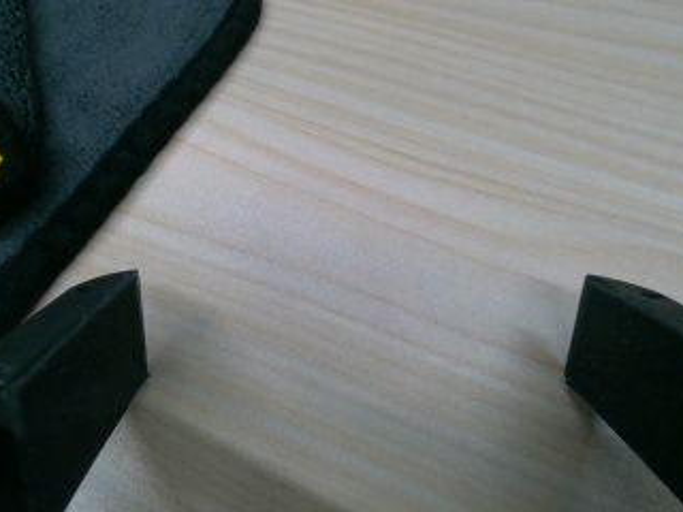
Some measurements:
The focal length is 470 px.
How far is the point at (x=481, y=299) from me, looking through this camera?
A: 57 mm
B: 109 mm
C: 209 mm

B

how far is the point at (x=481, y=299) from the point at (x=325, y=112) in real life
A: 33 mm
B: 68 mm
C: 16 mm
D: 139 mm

B

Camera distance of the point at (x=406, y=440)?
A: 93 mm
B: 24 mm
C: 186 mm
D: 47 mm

A

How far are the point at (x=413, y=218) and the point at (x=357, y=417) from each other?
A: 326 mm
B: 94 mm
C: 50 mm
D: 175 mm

C

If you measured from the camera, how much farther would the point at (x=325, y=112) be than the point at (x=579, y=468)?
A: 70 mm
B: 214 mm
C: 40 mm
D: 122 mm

C

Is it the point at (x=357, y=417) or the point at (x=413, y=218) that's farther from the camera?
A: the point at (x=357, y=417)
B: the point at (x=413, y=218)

B

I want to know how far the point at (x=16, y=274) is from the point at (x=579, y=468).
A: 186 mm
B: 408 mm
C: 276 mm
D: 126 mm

D

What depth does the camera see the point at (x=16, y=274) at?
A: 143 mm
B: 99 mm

B

